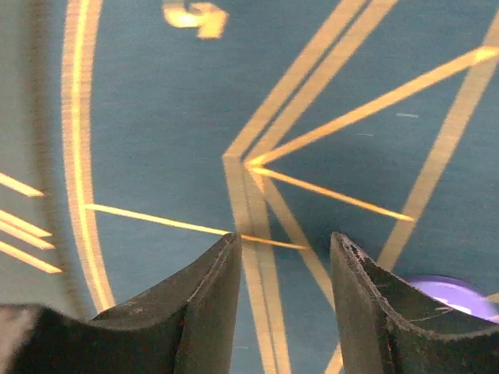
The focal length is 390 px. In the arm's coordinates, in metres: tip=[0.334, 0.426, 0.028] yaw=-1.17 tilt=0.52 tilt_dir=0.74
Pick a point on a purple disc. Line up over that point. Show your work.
Purple disc: at (446, 289)
Going straight down, the gripper lands at: (287, 252)
Gap right in the picture: about 0.062 m
Gap up in the picture: about -0.009 m
Picture right, in the arm's axes = (cos(yaw), sin(yaw)) = (cos(-1.17), sin(-1.17)) = (0.390, -0.921)
Picture up, in the arm's axes = (-sin(yaw), cos(yaw)) = (0.921, 0.390)
Move = gap right * picture right + gap up * picture up = 0.062 * (0.390, -0.921) + (-0.009) * (0.921, 0.390) = (0.016, -0.061) m
Target = tip + move = (0.334, 0.426) + (0.016, -0.061) = (0.350, 0.365) m
Distance to move = sqrt(0.016^2 + (-0.061)^2) = 0.063 m
Lined up already (within 0.02 m)? 0.063 >= 0.02, so no
